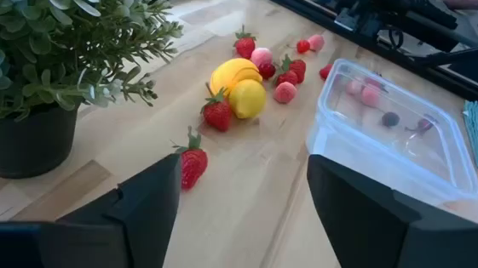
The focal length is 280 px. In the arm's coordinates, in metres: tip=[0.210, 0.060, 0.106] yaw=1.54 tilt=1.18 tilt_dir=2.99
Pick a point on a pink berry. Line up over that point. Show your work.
Pink berry: at (285, 90)
Where the gripper would land: (189, 265)
Error right in the picture: about 0.102 m
Error up in the picture: about 0.209 m
Picture right, in the arm's axes = (cos(yaw), sin(yaw)) = (cos(1.54), sin(1.54)) = (0.031, 1.000)
Picture up, in the arm's axes = (-sin(yaw), cos(yaw)) = (-1.000, 0.031)
Move = error right * picture right + error up * picture up = 0.102 * (0.031, 1.000) + 0.209 * (-1.000, 0.031) = (-0.206, 0.108) m
Goal = tip + move = (0.210, 0.060) + (-0.206, 0.108) = (0.004, 0.168) m
Distance to move = sqrt((-0.206)^2 + 0.108^2) = 0.233 m
Lined up before moving (within 0.02 m)? 0.233 >= 0.02, so no
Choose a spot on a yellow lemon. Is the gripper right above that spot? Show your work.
Yellow lemon: at (244, 92)
Where the gripper would land: (189, 265)
Error right in the picture: about 0.042 m
Error up in the picture: about 0.173 m
Picture right, in the arm's axes = (cos(yaw), sin(yaw)) = (cos(1.54), sin(1.54)) = (0.031, 1.000)
Picture up, in the arm's axes = (-sin(yaw), cos(yaw)) = (-1.000, 0.031)
Move = error right * picture right + error up * picture up = 0.042 * (0.031, 1.000) + 0.173 * (-1.000, 0.031) = (-0.172, 0.047) m
Goal = tip + move = (0.210, 0.060) + (-0.172, 0.047) = (0.038, 0.107) m
Distance to move = sqrt((-0.172)^2 + 0.047^2) = 0.178 m
Lined up (within 0.02 m)? 0.178 >= 0.02, so no
